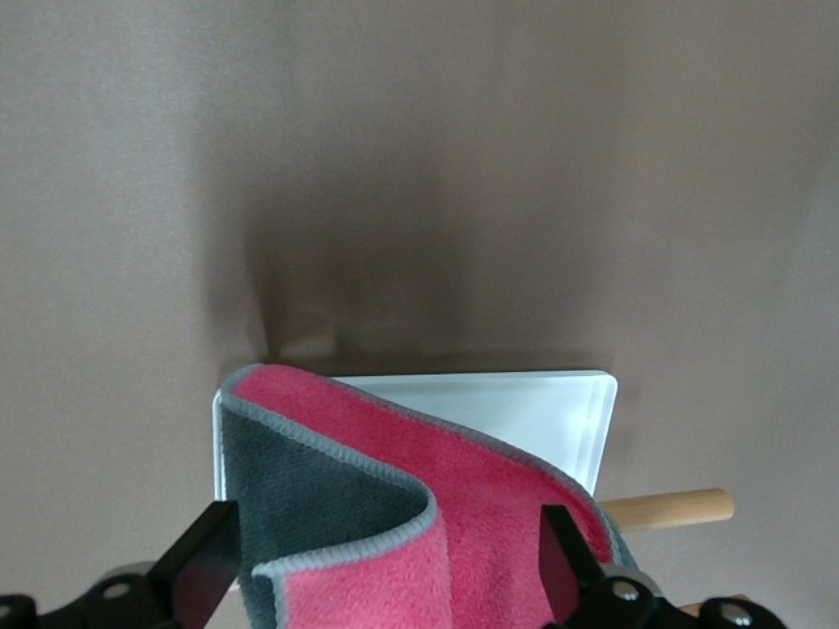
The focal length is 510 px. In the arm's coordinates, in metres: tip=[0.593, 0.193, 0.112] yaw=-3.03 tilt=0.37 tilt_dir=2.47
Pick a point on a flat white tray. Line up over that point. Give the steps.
Flat white tray: at (551, 413)
Spot straight below the gripper: (382, 483)
Gap right in the image ≈ 0.126 m
Gap up in the image ≈ -0.050 m (as if seen from straight overhead; perspective puts the point's pixel above the landing spot)
Image right, in the arm's axes = (cos(yaw), sin(yaw)) = (cos(-3.03), sin(-3.03)) = (-0.994, -0.111)
Image up, in the arm's axes = (-sin(yaw), cos(yaw)) = (0.111, -0.994)
Move = gap right * image right + gap up * image up = 0.126 * (-0.994, -0.111) + (-0.050) * (0.111, -0.994) = (-0.131, 0.036) m
Goal = tip + move = (0.593, 0.193) + (-0.131, 0.036) = (0.462, 0.229) m
Length of the move = sqrt((-0.131)^2 + 0.036^2) = 0.136 m
Lined up already (within 0.02 m)? 0.136 >= 0.02, so no
